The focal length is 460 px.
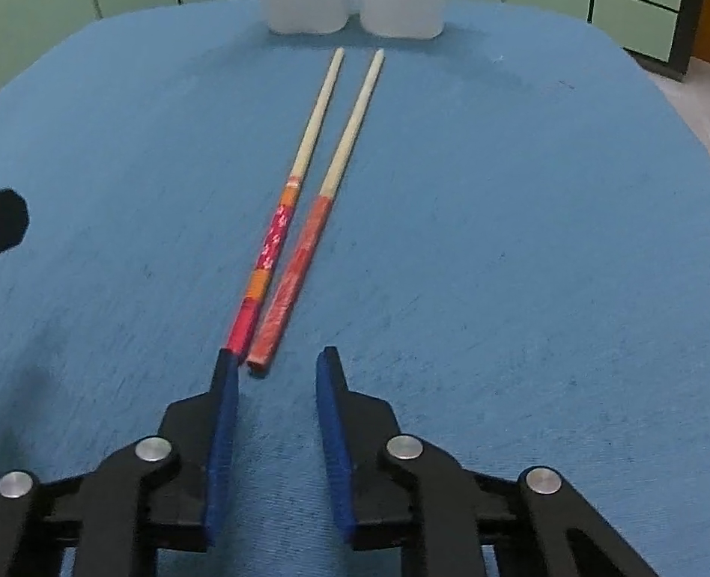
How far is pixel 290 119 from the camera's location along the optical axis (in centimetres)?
23.2

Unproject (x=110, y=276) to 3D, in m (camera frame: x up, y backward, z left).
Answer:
(0.003, -0.162, 0.095)

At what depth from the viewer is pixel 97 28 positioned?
1.279 ft

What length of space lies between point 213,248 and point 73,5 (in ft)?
5.240

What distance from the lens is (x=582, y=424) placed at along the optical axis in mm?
124

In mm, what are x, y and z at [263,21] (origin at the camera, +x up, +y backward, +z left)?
(231, -345, 73)

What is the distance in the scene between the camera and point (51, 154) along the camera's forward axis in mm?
224

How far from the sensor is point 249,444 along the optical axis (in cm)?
12.3

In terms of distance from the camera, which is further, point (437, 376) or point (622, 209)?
point (622, 209)

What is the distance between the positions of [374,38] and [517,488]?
0.320 m

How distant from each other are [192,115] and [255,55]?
3.47 inches

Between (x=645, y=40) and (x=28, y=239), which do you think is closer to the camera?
(x=28, y=239)

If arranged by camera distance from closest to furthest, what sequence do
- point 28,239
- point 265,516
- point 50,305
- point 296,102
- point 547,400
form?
point 265,516 → point 547,400 → point 50,305 → point 28,239 → point 296,102

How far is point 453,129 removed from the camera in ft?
0.735

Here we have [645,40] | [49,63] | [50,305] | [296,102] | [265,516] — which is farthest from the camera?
[645,40]

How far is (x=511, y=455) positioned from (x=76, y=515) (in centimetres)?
10.8

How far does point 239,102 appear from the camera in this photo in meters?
0.246

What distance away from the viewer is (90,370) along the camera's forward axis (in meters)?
0.135

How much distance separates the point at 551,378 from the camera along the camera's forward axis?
135 mm

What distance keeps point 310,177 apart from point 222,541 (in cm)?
15.0

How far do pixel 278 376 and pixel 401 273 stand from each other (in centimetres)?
5.7

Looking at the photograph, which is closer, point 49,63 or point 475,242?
point 475,242

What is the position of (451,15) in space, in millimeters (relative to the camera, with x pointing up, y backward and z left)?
(234, -347, -94)
